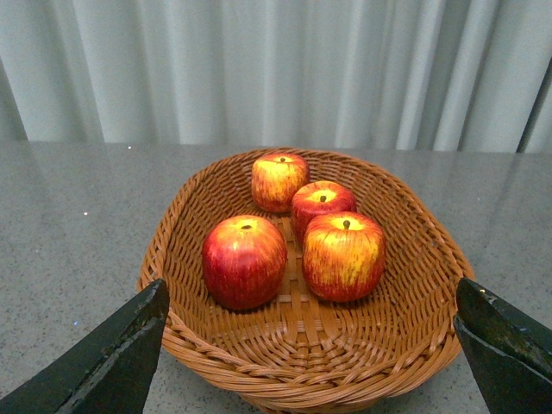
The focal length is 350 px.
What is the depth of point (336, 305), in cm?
29.0
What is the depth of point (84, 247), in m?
0.378
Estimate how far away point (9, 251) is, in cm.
37.1
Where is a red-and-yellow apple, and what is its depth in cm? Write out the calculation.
Location: (244, 254)
Opposite edges: (244, 215), (244, 309)
Span in the image = 309 - 215 = 94 px
True span ~ 7.5 cm
Distance from the camera = focal length * true span / span in the image = 350 * 7.5 / 94 = 27.9 cm
